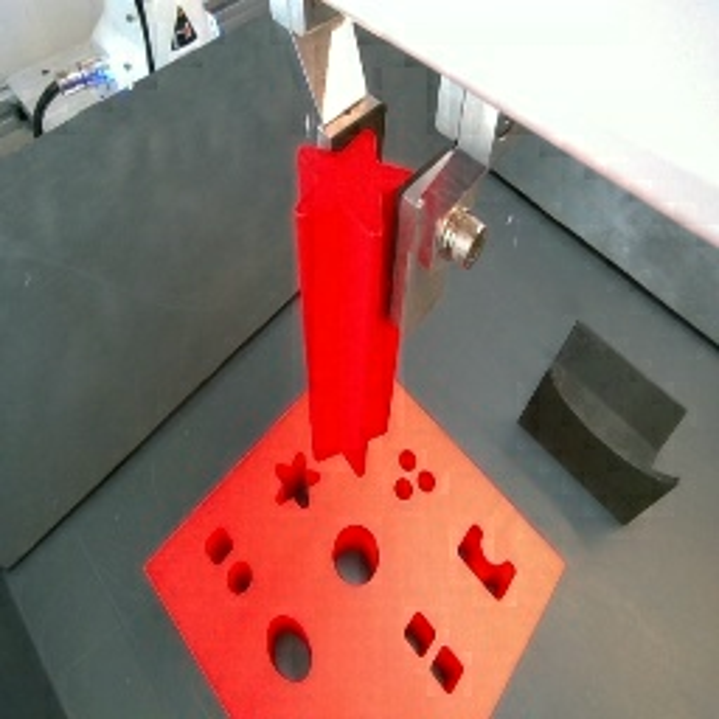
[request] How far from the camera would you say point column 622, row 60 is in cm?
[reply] 6.4
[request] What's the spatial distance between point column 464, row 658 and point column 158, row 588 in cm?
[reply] 22.2
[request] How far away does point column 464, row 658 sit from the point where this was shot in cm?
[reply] 30.7
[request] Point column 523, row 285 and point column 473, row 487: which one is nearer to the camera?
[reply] point column 473, row 487
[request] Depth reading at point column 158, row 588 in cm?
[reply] 31.5
